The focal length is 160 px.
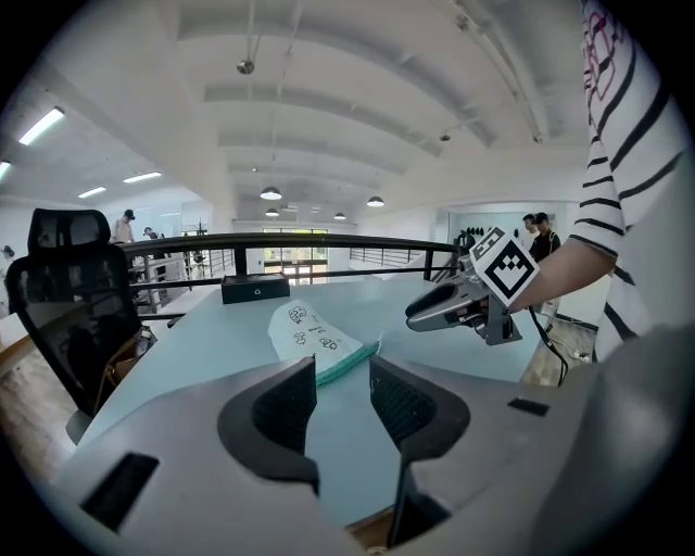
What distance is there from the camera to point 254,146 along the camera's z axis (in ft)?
10.83

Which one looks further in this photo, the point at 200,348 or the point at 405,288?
the point at 405,288

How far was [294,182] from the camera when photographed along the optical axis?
5.10 m

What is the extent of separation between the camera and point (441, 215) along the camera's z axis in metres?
5.04

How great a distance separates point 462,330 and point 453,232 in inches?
241.13

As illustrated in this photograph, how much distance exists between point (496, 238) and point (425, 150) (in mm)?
5556

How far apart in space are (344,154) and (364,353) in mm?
5415

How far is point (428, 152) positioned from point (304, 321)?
18.935ft

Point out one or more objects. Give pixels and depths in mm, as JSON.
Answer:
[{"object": "pouch", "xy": [310, 332], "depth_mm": 284}]

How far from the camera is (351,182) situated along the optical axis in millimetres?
5472

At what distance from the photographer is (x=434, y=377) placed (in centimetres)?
6.5

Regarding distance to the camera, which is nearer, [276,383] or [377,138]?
[276,383]

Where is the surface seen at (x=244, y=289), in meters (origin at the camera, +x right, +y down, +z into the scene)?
(-0.356, 0.039, 0.524)

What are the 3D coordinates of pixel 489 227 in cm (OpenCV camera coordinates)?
(481.4, -171.8, 439.1)

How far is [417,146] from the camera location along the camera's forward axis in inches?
144.03

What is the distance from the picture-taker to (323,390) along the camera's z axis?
0.708 ft

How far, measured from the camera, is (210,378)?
198 millimetres

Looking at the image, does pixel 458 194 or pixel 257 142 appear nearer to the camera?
pixel 257 142
